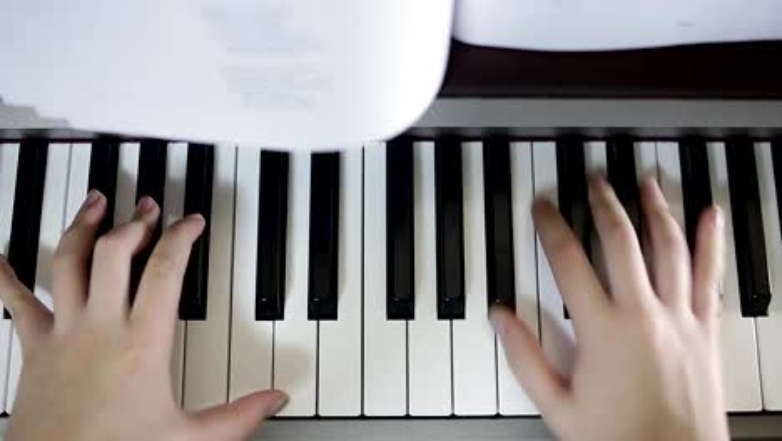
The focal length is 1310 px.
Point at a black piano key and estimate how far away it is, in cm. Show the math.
Location: (400, 231)
Endpoints: (398, 139), (400, 319)
Span in pixels = √((400 − 398)² + (319 − 139)²) = 180 px
Real span ≈ 9.5 cm
Depth = focal length × real span / span in pixels = 1310 × 9.5 / 180 = 69.1 cm
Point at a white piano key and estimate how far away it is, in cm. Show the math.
Location: (375, 301)
Endpoints: (371, 144), (385, 415)
Span in pixels = √((385 − 371)² + (415 − 144)²) = 271 px
Real span ≈ 14.1 cm
Depth = focal length × real span / span in pixels = 1310 × 14.1 / 271 = 68.2 cm
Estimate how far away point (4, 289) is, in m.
0.67
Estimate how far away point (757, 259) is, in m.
0.69
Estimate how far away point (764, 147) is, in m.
0.71
